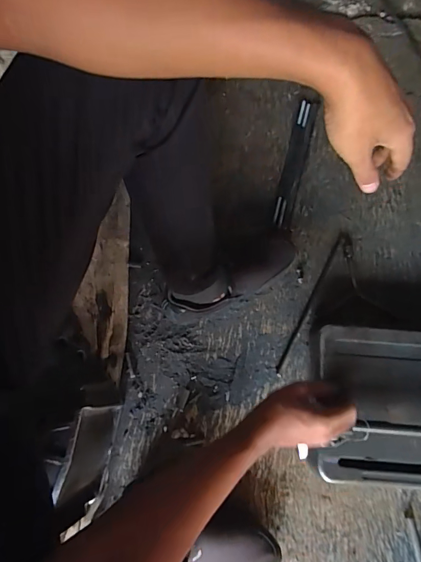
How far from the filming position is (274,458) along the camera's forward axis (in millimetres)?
653

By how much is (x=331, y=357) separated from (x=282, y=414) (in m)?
0.221

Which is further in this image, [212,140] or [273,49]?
[212,140]

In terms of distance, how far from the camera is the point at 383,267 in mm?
732

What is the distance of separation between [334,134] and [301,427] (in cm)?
32.1

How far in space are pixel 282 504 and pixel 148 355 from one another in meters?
0.349

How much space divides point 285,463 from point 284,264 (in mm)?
352

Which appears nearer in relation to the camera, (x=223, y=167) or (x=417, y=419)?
(x=417, y=419)

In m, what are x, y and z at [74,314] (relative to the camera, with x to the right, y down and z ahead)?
(-0.266, 0.066, 0.730)

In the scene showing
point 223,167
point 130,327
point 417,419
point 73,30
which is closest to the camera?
point 73,30

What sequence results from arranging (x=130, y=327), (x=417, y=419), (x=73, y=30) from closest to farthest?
(x=73, y=30), (x=417, y=419), (x=130, y=327)

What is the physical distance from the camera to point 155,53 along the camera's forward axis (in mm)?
265

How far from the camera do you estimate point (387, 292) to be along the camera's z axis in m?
0.707

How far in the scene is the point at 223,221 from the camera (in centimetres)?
75.2

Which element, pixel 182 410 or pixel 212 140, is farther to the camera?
pixel 212 140

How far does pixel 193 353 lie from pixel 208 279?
17.5 cm

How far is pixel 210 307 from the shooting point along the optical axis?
0.660 metres

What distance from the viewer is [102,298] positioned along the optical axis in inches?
28.49

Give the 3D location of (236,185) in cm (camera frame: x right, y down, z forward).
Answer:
(5.4, -19.7, 78.1)

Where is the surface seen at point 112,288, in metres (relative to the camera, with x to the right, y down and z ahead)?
(-0.189, 0.015, 0.722)

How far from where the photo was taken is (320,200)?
30.37 inches

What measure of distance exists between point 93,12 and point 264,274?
49.7 centimetres

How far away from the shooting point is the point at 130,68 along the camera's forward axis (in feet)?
0.897
